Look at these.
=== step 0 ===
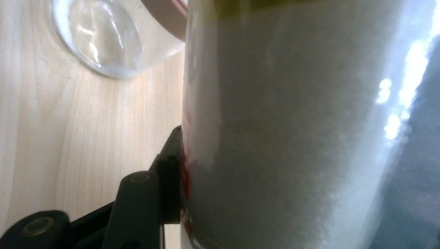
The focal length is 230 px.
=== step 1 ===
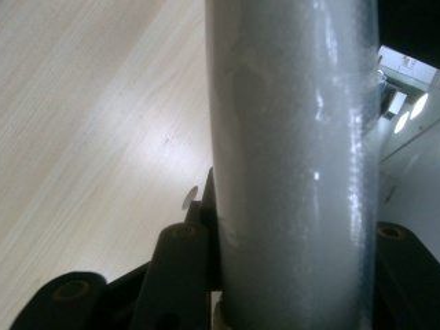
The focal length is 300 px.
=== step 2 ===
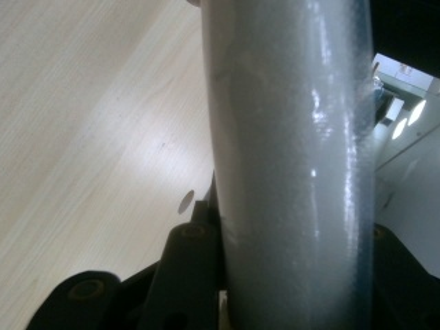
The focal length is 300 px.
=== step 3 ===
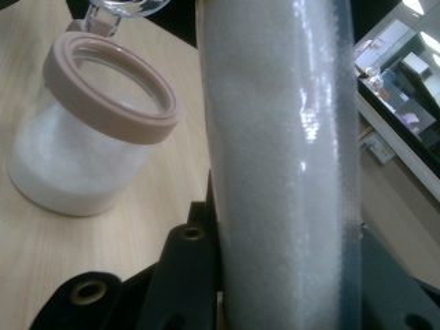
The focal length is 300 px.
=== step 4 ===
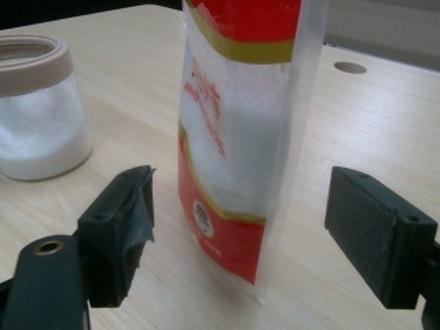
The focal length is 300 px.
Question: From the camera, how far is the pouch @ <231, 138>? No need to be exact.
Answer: roughly 117 mm

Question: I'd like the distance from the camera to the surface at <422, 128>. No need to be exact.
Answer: roughly 324 mm

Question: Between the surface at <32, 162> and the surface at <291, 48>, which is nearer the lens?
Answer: the surface at <291, 48>

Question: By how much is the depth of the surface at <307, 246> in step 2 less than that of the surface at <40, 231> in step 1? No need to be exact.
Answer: 190 mm

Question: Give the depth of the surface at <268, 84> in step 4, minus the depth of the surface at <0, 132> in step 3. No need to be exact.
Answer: -115 mm

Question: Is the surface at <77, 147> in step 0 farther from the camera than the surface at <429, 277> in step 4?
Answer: yes

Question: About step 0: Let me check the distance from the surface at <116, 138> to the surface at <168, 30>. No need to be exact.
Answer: roughly 94 mm

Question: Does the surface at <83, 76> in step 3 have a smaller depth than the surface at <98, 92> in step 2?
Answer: yes

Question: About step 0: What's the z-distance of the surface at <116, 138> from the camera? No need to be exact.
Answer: roughly 179 mm

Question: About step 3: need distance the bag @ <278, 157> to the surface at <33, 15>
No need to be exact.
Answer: roughly 388 mm

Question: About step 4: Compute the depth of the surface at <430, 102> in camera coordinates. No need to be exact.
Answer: roughly 374 mm

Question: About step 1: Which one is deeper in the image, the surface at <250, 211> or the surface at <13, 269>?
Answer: the surface at <13, 269>

